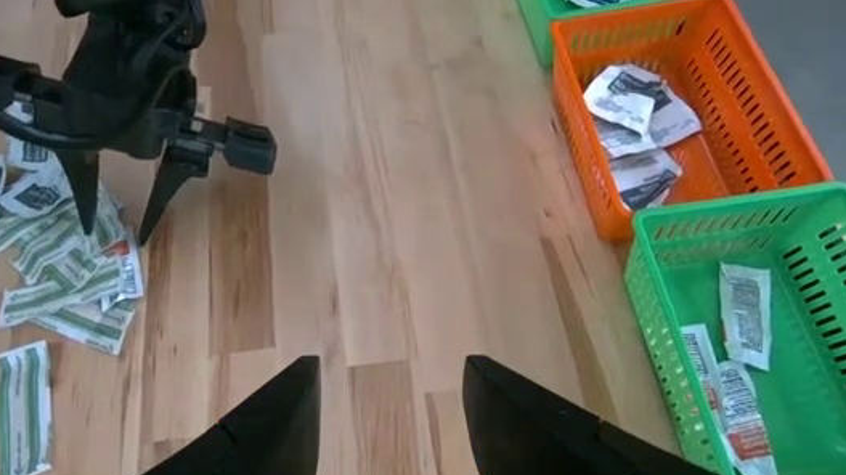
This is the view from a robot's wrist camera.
### Work out how far the orange basket seen at column 684, row 37 is from the camera's viewpoint. (Unit: cm)
Depth: 35.0 cm.

### Is the gap between the fingertips and the green basket seen at column 777, row 230 smaller than 20 cm? True or false?
False.

### Say whether the white packet seen at column 745, row 283 is left of the gripper. True or false?
False.

